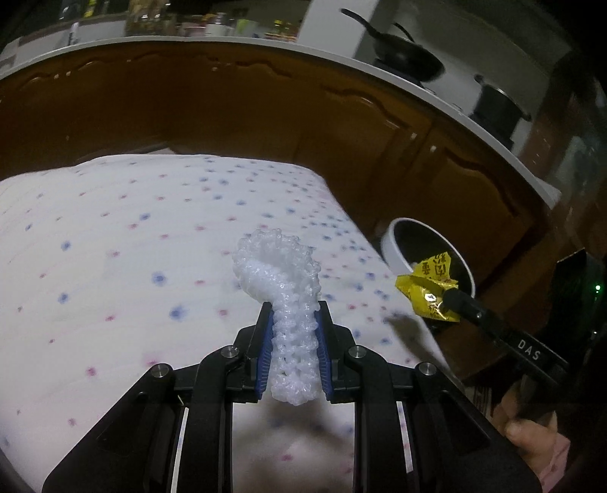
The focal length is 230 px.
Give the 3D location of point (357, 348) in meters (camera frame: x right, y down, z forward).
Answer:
(0.024, 0.036, 0.078)

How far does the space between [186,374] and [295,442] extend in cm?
12.9

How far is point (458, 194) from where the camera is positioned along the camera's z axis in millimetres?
569

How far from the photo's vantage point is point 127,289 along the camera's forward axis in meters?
0.18

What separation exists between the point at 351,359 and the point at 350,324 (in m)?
0.17

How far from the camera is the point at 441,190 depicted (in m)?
0.60

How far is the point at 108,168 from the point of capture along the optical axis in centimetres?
28.4

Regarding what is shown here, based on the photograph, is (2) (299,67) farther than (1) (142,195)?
Yes

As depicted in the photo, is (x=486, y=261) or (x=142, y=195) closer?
(x=142, y=195)

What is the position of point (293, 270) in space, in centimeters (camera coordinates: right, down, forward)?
(0.1, 1.0, 11.0)

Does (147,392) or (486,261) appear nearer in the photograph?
(147,392)

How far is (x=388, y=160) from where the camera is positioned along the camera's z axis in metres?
0.66

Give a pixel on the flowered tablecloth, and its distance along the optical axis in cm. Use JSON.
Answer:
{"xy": [114, 247], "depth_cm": 20.1}

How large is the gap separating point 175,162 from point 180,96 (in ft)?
3.56

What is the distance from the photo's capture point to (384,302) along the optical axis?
26.6cm

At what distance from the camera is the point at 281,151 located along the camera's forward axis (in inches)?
34.01

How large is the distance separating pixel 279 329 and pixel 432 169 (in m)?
0.71

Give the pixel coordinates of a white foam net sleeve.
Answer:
(279,273)

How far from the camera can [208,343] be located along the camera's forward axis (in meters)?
0.17
